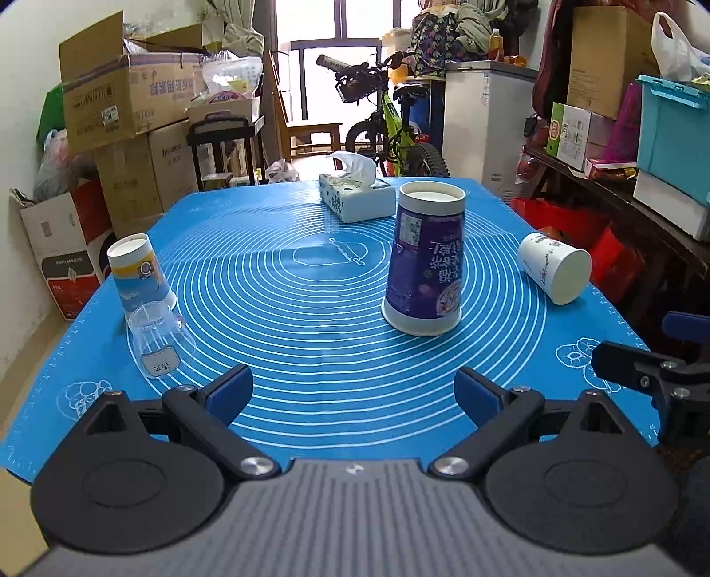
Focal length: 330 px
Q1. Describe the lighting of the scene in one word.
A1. Bright

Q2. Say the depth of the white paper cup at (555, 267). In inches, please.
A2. around 11.8 in

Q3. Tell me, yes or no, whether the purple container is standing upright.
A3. Yes, it's upright.

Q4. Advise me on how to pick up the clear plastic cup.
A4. Grip it gently by the sides so the thin plastic doesn't get crushed.

